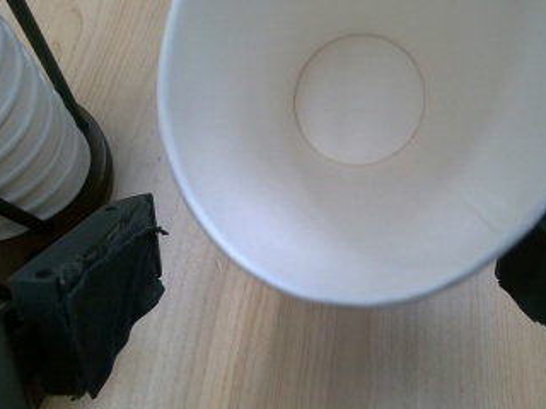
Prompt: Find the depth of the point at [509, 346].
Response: 20.6 cm

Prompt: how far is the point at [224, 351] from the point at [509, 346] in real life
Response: 16.2 cm

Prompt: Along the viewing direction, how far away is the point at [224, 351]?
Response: 19.5 cm

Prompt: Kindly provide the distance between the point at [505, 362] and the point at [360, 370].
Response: 8.5 cm

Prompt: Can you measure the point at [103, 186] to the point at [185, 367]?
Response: 11.1 cm

